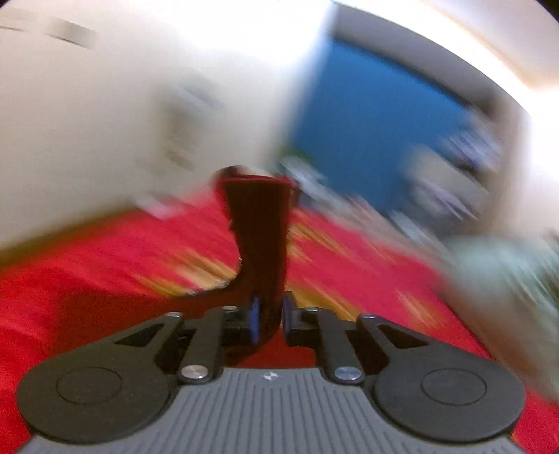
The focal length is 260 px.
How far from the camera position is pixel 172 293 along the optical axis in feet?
1.23

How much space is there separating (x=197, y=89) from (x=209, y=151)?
0.52m

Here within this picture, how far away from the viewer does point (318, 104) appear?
2.32 meters

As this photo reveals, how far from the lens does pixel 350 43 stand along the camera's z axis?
6.894 ft

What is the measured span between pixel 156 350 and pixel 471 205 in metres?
2.52

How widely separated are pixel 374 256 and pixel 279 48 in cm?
169.2

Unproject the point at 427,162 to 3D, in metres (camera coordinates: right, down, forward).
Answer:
(1.371, -0.632, 1.964)

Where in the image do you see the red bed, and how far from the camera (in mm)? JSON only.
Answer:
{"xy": [87, 279], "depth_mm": 305}

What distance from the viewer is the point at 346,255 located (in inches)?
34.88

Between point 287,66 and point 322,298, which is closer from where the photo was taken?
point 322,298

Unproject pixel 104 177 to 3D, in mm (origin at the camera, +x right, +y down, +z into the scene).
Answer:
(-1048, -349, 1362)

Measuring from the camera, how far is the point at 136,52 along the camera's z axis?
1084 millimetres

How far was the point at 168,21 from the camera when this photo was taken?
1.15 m

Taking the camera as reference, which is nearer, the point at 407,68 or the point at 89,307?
the point at 89,307

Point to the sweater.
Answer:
(259, 238)

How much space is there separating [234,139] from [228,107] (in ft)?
0.87

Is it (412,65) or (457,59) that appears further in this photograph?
(412,65)

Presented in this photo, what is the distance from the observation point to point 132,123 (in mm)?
1403

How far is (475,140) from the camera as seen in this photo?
5.968 ft
